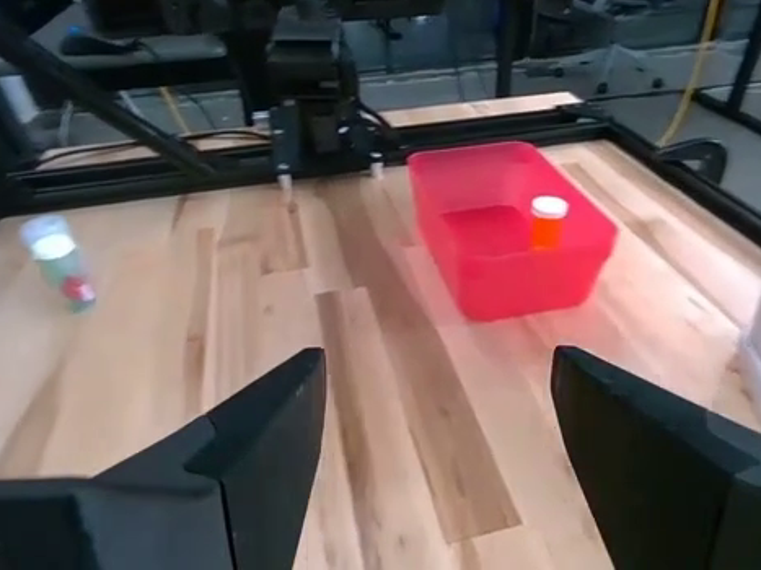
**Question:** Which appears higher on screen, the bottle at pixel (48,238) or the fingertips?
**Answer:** the bottle at pixel (48,238)

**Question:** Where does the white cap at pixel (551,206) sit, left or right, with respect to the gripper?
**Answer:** right

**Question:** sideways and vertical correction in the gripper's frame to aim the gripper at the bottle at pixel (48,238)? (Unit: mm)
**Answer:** 285 millimetres to the left, 59 millimetres down

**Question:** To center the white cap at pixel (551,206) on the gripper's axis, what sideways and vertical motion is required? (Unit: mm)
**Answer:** 113 millimetres to the right, 40 millimetres down

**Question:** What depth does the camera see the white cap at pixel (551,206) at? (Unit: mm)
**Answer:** 428 millimetres

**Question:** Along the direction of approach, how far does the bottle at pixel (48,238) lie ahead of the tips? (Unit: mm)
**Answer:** 299 millimetres

